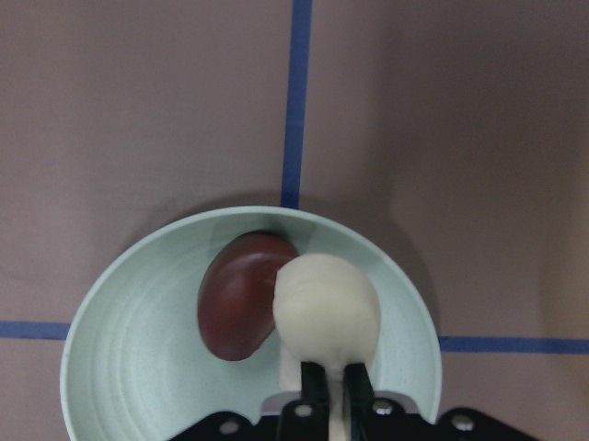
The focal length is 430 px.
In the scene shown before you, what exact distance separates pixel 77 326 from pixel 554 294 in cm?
26.4

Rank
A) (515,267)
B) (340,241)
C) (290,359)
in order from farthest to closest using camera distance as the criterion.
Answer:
(515,267) → (340,241) → (290,359)

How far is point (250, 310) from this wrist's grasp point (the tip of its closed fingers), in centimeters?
5.3

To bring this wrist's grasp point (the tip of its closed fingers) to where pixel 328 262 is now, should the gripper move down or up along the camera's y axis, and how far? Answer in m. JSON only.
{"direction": "up", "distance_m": 0.042}

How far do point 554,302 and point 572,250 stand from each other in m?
0.033

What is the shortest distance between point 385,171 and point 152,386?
0.178 m

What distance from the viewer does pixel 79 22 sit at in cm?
20.7

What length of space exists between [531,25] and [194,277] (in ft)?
0.733

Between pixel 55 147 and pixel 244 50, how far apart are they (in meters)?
0.108

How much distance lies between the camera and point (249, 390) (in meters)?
0.247

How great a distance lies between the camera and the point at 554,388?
26.4cm

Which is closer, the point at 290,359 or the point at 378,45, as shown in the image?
the point at 290,359

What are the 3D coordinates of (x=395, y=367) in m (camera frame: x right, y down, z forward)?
(0.055, 0.084, 0.243)

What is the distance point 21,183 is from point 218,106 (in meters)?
0.109

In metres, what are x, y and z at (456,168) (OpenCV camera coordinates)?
(0.087, -0.028, 0.234)

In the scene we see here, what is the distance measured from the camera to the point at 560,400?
0.266 metres

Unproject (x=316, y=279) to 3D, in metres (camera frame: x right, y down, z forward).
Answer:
(0.007, 0.023, 0.160)

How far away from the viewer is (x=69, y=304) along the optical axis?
233 mm

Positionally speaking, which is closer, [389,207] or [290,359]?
[290,359]

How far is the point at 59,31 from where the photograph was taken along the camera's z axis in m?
0.207

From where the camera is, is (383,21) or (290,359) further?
(383,21)

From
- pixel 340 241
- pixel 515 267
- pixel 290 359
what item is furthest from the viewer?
pixel 515 267

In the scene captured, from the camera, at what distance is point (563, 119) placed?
9.18 inches

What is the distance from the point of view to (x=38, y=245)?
0.226m

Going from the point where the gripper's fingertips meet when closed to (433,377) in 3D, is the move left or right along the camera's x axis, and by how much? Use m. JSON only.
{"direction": "right", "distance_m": 0.061}

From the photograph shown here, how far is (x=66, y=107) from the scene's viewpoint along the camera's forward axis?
0.702 feet

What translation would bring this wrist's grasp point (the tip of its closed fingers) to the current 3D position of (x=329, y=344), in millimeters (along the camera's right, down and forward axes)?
(-1, -14, -10)
